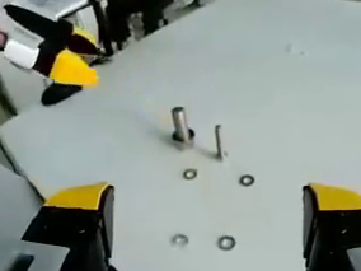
<question>which one is more distant the spot at pixel <42, 134> or the spot at pixel <271, 262>
Reply in plain English.</question>
<answer>Looking at the spot at pixel <42, 134> and the spot at pixel <271, 262>, the one further back is the spot at pixel <42, 134>.</answer>
<question>I'm wondering how far the spot at pixel <310, 148> is from the threaded stud near <217, 140>. Reply in plain English.</question>
<answer>The spot at pixel <310, 148> lies at a distance from the threaded stud near <217, 140> of about 14.0 cm.</answer>
<question>What's the distance to the spot at pixel <310, 148> from the camera position? Reply in plain English.</question>
<answer>The estimated depth of the spot at pixel <310, 148> from the camera is 36.5 cm.</answer>
<question>Find the distance between the threaded stud near <217, 140> and the camera. Reply in plain English.</question>
<answer>The estimated depth of the threaded stud near <217, 140> from the camera is 36.0 cm.</answer>
<question>Looking at this photo, what's the depth of the spot at pixel <106, 70>? Reply in plain English.</question>
<answer>The spot at pixel <106, 70> appears at a camera distance of 67.0 cm.</answer>
<question>What is the true 3D distance from the spot at pixel <161, 169> to the spot at pixel <106, 70>? Reply in plain English.</question>
<answer>A straight line from the spot at pixel <161, 169> to the spot at pixel <106, 70> would be 39.1 cm long.</answer>
<question>whether the spot at pixel <161, 169> is farther from the viewer than the spot at pixel <233, 206></question>
<answer>Yes.</answer>
